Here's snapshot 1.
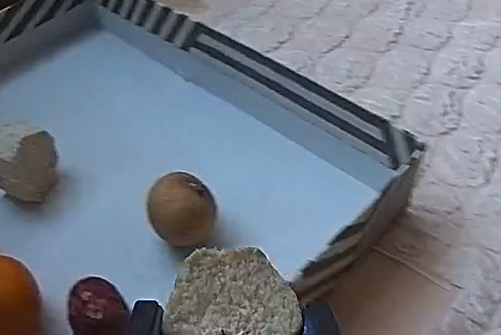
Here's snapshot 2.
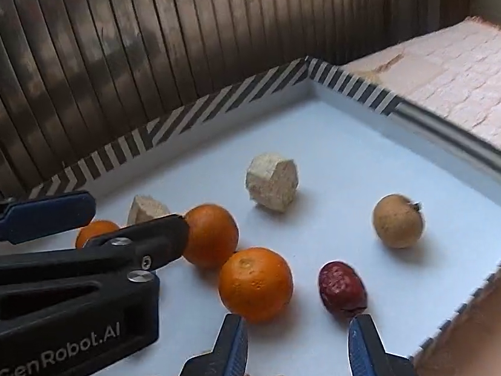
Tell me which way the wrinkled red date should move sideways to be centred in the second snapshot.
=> left
